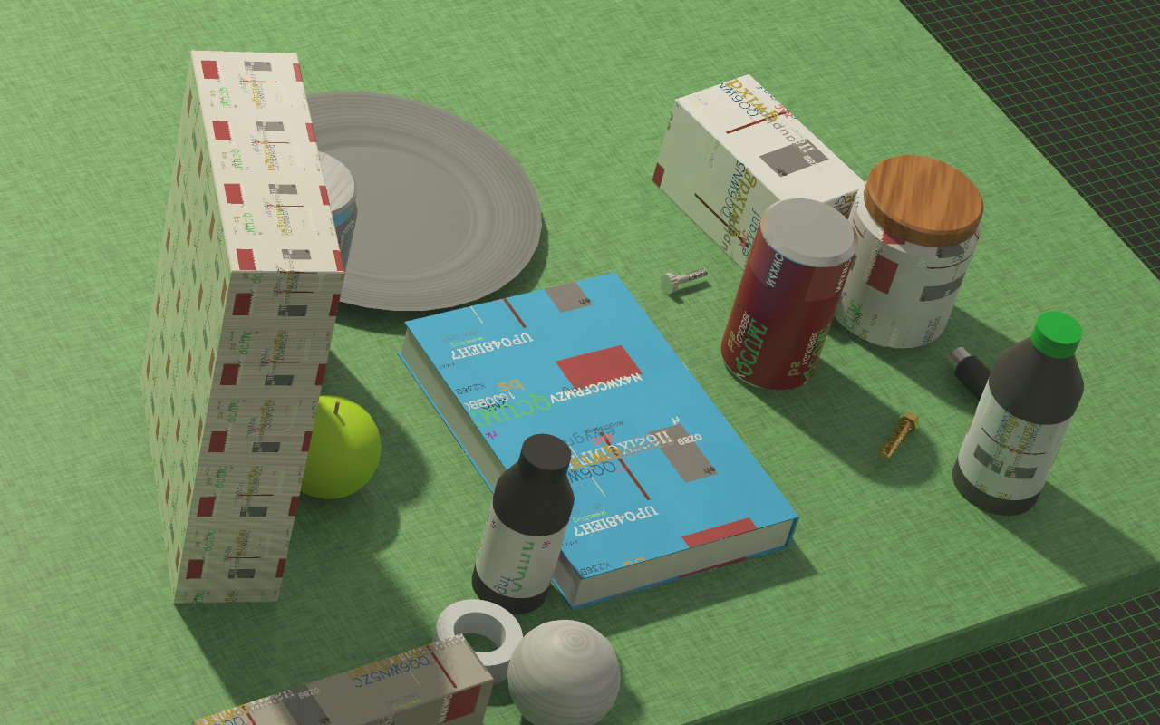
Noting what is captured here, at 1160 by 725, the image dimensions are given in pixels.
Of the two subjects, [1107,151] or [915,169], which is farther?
[1107,151]

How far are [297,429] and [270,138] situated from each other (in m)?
0.17

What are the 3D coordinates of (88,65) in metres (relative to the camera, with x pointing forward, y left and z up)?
(2.288, 0.346, 0.209)

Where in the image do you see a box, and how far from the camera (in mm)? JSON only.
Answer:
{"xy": [745, 162], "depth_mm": 2235}

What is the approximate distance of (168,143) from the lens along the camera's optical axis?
7.366ft

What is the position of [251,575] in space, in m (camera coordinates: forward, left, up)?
(1.938, 0.196, -0.127)

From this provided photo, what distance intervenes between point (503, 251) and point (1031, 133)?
1.83 meters

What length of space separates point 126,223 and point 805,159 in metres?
0.47

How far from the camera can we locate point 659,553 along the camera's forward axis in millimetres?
2014

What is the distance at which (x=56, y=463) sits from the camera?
2006mm

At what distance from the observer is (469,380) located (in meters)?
2.09

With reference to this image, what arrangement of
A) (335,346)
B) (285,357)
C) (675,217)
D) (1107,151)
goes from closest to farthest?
(285,357) → (335,346) → (675,217) → (1107,151)

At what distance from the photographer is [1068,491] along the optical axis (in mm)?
2174

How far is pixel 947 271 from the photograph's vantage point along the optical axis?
2194 millimetres

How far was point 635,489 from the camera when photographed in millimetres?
2050

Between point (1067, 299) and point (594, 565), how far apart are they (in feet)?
1.64

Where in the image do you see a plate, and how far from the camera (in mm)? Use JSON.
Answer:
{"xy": [426, 202], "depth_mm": 2249}

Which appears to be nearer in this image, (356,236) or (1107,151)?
(356,236)

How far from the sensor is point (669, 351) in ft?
7.06
